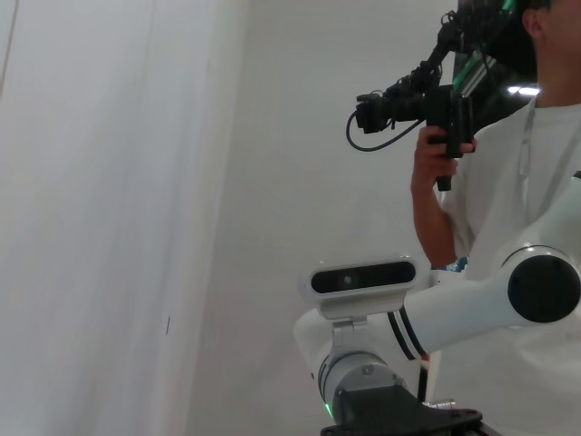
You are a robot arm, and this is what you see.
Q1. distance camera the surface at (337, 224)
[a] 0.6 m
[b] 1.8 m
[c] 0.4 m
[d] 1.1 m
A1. b

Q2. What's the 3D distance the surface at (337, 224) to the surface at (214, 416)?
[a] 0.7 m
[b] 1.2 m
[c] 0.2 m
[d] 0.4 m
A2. a

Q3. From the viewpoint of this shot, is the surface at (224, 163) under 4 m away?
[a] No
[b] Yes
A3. b

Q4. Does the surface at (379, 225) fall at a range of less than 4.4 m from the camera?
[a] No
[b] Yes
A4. b

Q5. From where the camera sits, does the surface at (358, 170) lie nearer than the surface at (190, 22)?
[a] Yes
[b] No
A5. b

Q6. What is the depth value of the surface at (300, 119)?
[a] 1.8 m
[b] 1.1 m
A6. a

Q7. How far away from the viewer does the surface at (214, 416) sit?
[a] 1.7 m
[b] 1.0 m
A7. a

